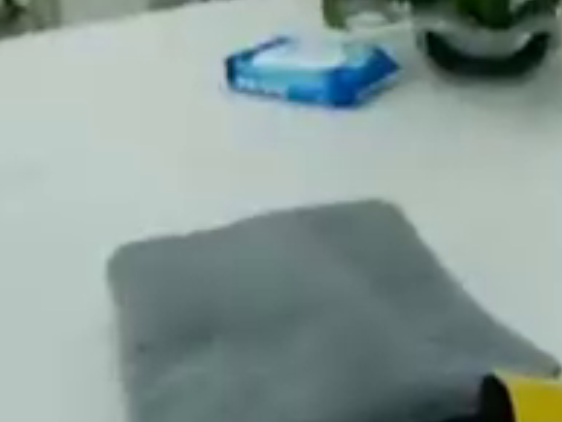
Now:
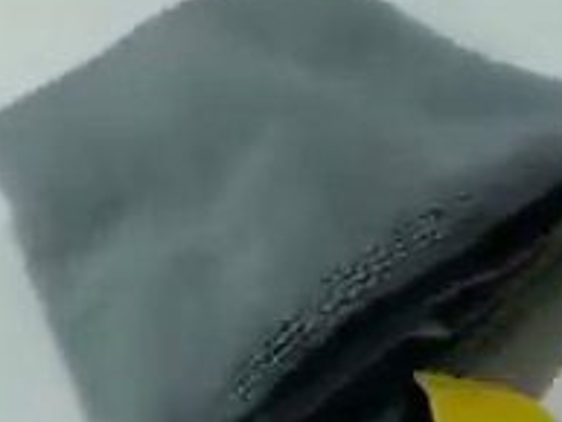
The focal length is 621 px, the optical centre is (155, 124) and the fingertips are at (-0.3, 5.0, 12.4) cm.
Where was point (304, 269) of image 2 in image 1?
[321, 407]
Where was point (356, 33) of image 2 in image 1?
[405, 271]
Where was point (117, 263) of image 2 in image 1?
[198, 373]
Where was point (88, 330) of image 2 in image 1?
[157, 411]
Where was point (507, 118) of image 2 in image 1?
[489, 358]
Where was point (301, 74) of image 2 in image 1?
[361, 288]
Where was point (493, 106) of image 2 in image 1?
[483, 348]
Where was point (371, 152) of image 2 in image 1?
[388, 351]
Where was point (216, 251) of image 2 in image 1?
[269, 382]
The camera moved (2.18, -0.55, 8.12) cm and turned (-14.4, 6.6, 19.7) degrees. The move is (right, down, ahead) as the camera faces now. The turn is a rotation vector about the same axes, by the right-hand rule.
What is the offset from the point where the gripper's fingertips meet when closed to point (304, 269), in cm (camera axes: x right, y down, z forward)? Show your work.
Match in image 1: (321, 407)
Lens distortion: too large to triangulate
Depth ≈ 13.1 cm
Right of the camera ≈ 3.3 cm
Down from the camera ≈ 3.2 cm
Offset = (right, down, depth) − fingertips = (3.3, 3.2, 13.1) − (-0.3, 5.0, 12.4) = (3.6, -1.8, 0.7) cm
Between the fingers? no
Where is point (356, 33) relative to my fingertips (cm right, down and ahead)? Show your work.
Match in image 1: (405, 271)
Lens distortion: too large to triangulate
Depth ≈ 21.6 cm
Right of the camera ≈ 7.3 cm
Down from the camera ≈ -3.3 cm
Offset = (right, down, depth) − fingertips = (7.3, -3.3, 21.6) − (-0.3, 5.0, 12.4) = (7.6, -8.3, 9.2) cm
Between the fingers? no
